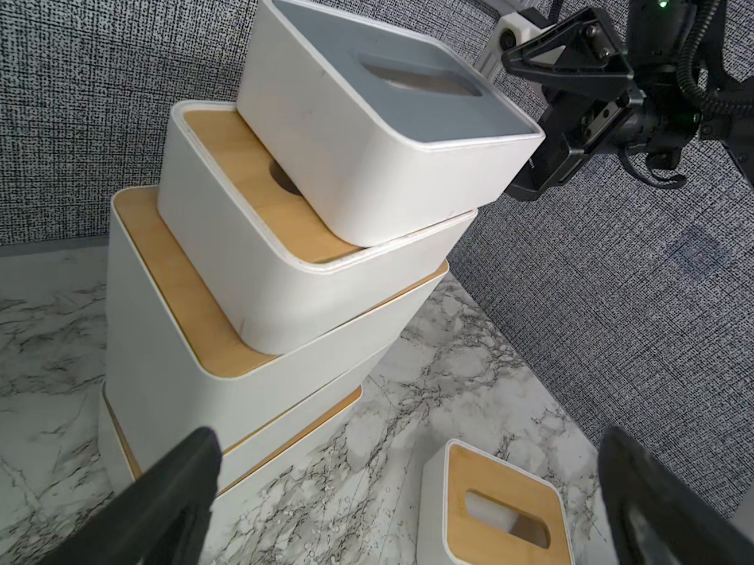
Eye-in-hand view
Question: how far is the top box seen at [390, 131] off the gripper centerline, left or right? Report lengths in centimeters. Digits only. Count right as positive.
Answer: -0.4

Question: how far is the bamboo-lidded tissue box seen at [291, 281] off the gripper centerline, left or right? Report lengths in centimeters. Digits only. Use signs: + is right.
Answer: -4.6

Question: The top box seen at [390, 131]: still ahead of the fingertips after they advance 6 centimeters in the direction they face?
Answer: yes

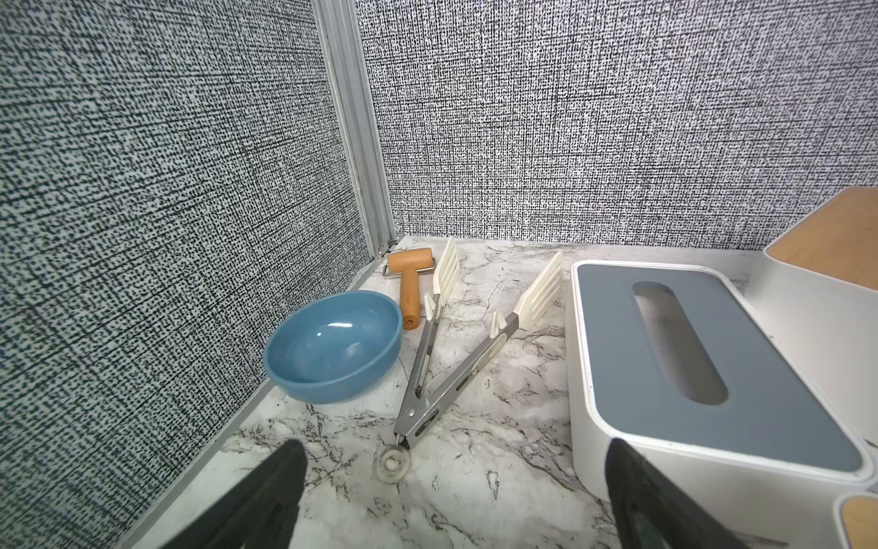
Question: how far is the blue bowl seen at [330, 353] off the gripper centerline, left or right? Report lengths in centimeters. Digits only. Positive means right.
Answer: -11.3

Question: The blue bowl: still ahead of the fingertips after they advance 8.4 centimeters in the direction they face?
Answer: yes

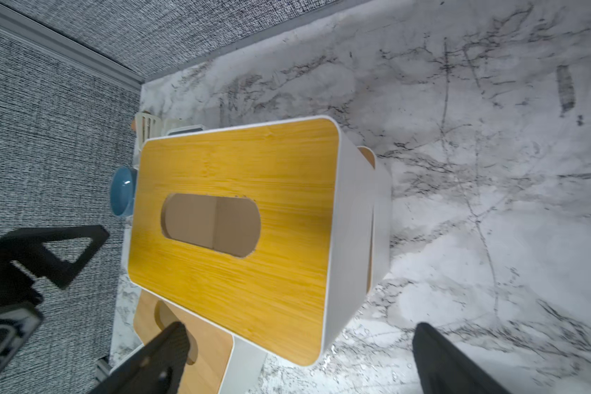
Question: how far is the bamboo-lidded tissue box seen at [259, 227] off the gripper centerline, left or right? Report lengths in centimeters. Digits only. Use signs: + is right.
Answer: -2.8

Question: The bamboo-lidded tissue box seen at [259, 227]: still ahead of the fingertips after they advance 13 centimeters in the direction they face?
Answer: no

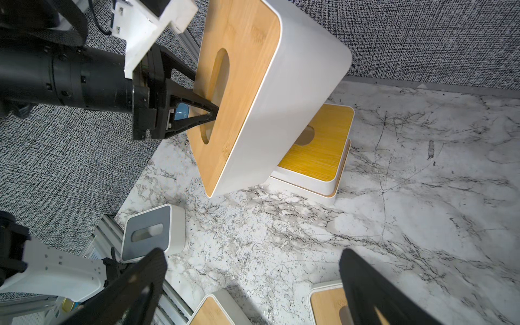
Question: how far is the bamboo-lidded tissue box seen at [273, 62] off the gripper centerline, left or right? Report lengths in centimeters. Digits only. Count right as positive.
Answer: +1.3

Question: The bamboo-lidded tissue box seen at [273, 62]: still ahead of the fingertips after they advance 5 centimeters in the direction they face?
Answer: yes

